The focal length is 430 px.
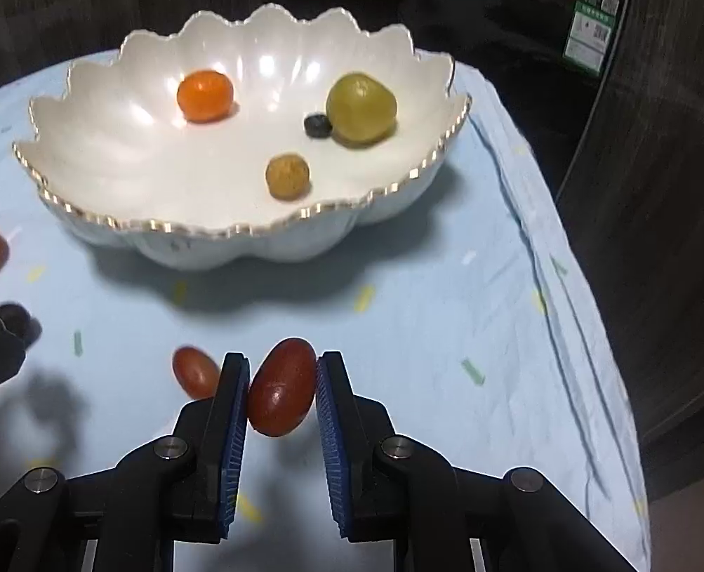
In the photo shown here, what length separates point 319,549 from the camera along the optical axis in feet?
0.470

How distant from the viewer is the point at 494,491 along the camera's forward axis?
0.071 metres

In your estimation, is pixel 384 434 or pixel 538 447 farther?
pixel 538 447

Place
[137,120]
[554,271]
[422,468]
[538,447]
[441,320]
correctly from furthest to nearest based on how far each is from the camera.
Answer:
[137,120], [554,271], [441,320], [538,447], [422,468]

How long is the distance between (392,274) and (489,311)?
0.180 ft

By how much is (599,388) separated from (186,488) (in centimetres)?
19.6

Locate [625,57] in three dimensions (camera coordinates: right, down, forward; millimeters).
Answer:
(273, -203, 310)

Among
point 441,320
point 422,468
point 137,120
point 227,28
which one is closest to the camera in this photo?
point 422,468

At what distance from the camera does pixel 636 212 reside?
390 mm

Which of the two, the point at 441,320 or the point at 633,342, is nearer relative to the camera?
the point at 441,320

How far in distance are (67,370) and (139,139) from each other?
0.191m

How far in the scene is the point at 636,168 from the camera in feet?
1.200

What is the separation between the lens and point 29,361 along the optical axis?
175mm

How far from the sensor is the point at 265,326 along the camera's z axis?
0.676ft

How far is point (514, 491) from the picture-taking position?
68 mm

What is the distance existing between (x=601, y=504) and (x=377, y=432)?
0.141 m

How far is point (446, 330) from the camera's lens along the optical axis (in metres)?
0.209

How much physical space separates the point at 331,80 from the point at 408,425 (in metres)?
0.269

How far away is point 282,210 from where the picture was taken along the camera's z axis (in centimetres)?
24.6

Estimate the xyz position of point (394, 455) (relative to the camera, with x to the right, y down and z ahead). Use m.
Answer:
(0.009, 0.032, 0.078)

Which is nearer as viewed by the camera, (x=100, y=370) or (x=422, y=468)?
(x=422, y=468)

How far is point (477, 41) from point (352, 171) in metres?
0.297

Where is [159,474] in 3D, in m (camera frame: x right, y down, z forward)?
(-0.032, 0.034, 0.066)
